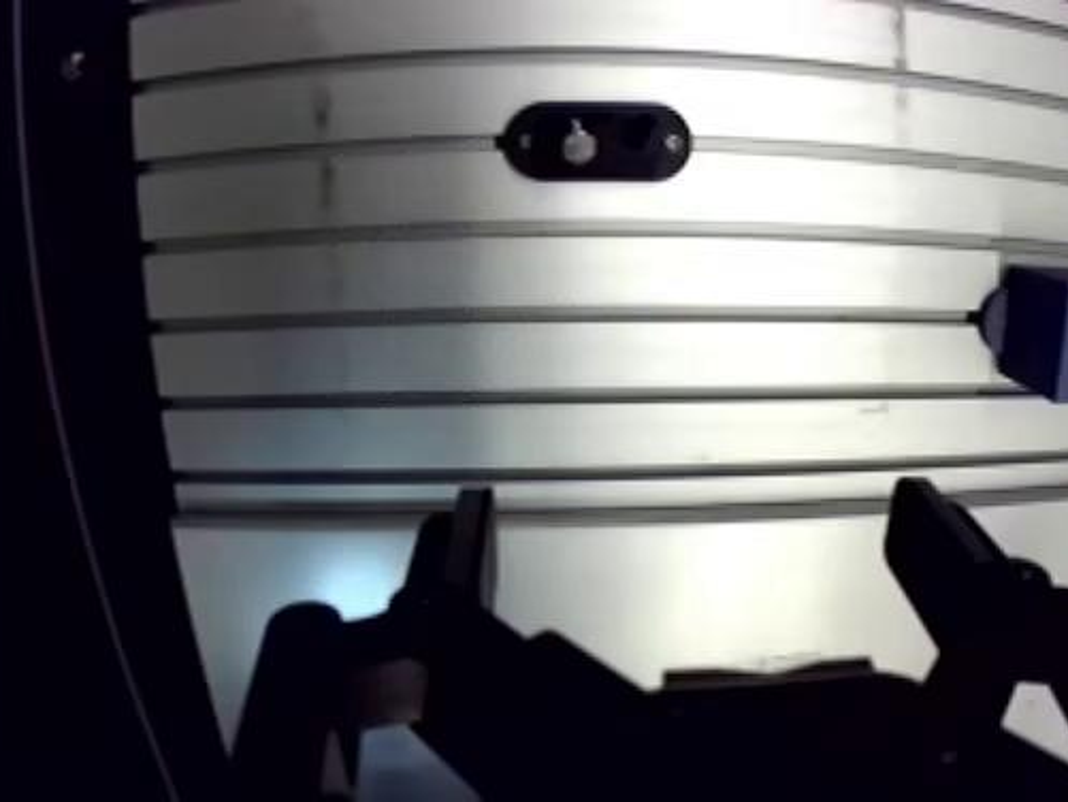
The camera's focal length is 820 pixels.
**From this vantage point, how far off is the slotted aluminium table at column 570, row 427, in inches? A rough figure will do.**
About 20 inches.

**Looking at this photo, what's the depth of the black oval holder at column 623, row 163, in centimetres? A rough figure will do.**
About 44 centimetres.

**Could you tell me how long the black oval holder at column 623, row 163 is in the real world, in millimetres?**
About 110 millimetres.

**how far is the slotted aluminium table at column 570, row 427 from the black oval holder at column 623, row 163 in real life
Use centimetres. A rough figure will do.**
About 16 centimetres.

